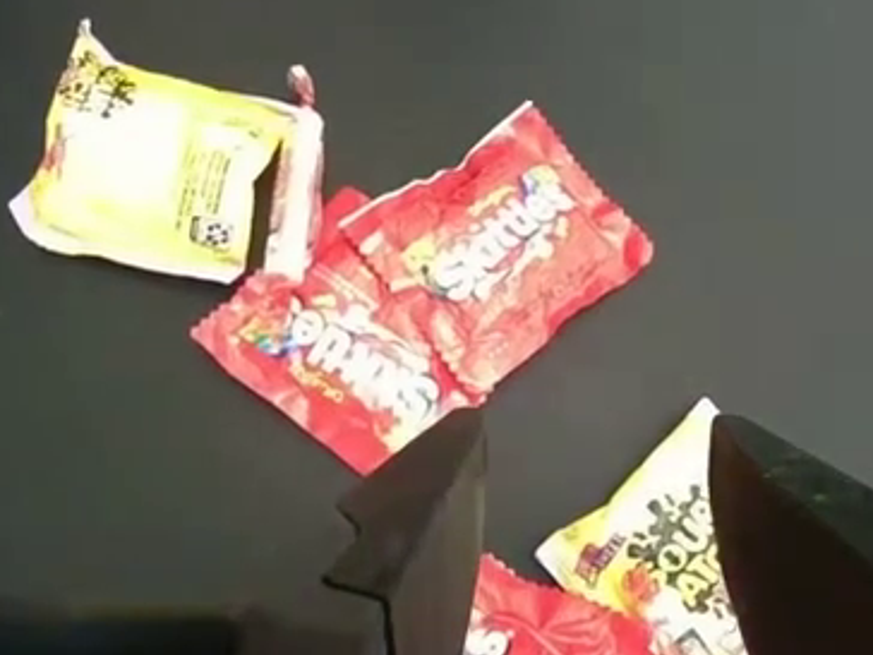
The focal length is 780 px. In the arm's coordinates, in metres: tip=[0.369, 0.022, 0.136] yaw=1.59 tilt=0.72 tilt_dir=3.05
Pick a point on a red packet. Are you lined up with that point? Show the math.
Red packet: pixel (504, 233)
Spot straight below the gripper: (528, 523)
Offset right in the image ≈ -0.009 m
Offset up in the image ≈ 0.090 m
Image right, in the arm's axes = (cos(yaw), sin(yaw)) = (cos(1.59), sin(1.59)) = (-0.019, 1.000)
Image up, in the arm's axes = (-sin(yaw), cos(yaw)) = (-1.000, -0.019)
Move = offset right × image right + offset up × image up = -0.009 × (-0.019, 1.000) + 0.090 × (-1.000, -0.019) = (-0.090, -0.011) m
Goal = tip + move = (0.369, 0.022) + (-0.090, -0.011) = (0.279, 0.011) m
Distance to move = √((-0.090)² + (-0.011)²) = 0.091 m
Lined up (within 0.02 m)? 0.091 ≥ 0.02, so no
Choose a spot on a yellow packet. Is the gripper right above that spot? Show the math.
Yellow packet: pixel (161, 145)
Spot straight below the gripper: (528, 523)
Offset right in the image ≈ -0.118 m
Offset up in the image ≈ 0.111 m
Image right, in the arm's axes = (cos(yaw), sin(yaw)) = (cos(1.59), sin(1.59)) = (-0.019, 1.000)
Image up, in the arm's axes = (-sin(yaw), cos(yaw)) = (-1.000, -0.019)
Move = offset right × image right + offset up × image up = -0.118 × (-0.019, 1.000) + 0.111 × (-1.000, -0.019) = (-0.109, -0.120) m
Goal = tip + move = (0.369, 0.022) + (-0.109, -0.120) = (0.260, -0.098) m
Distance to move = √((-0.109)² + (-0.120)²) = 0.162 m
Lined up (within 0.02 m)? 0.162 ≥ 0.02, so no
